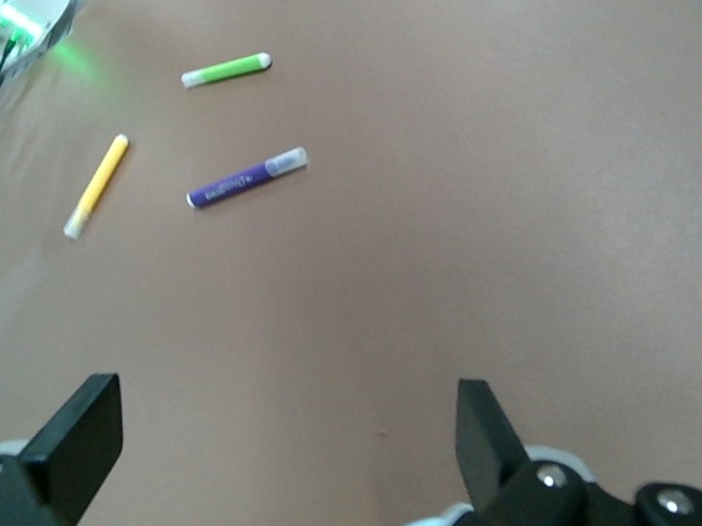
1. Must the end effector translate rightward to align with the marker located at x=291, y=159?
nope
2. Tell me whether the jaws would still fall short of the marker located at x=291, y=159 once pushed 70 centimetres along their axis.
nope
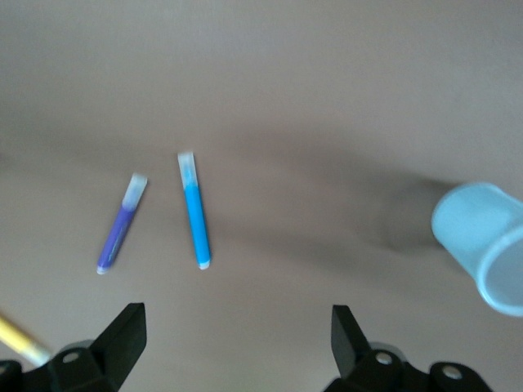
3. Must the end effector translate rightward to align with the blue marker located at x=139, y=181?
nope
4. Tell me whether the jaws would still fall short of the pale blue cup located at x=476, y=218 once pushed 7 centimetres along their axis.
yep
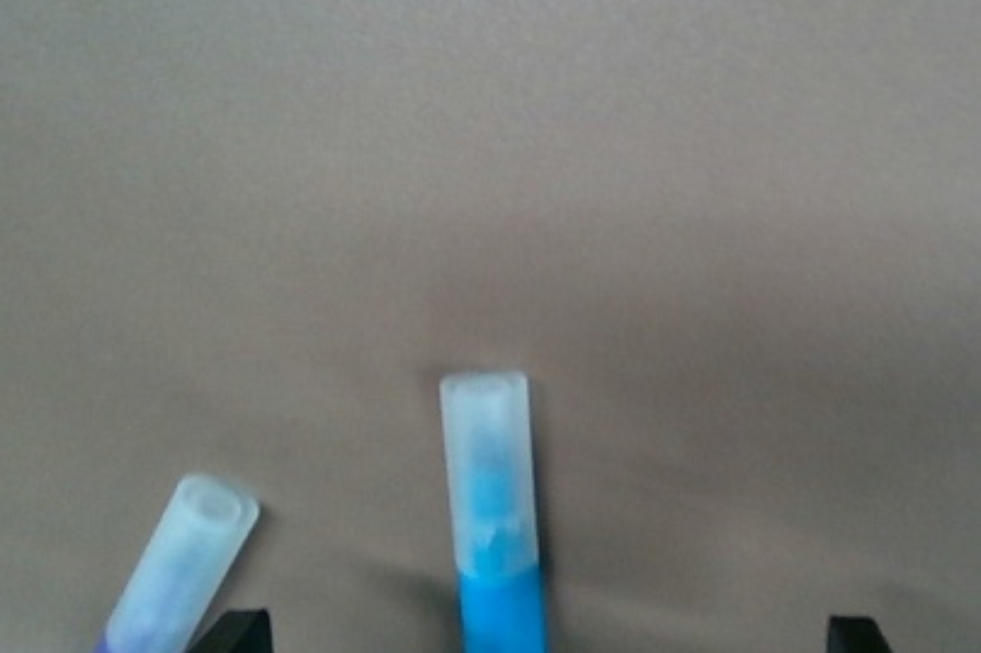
5. Must the end effector translate rightward to align with the blue marker located at x=496, y=549?
nope
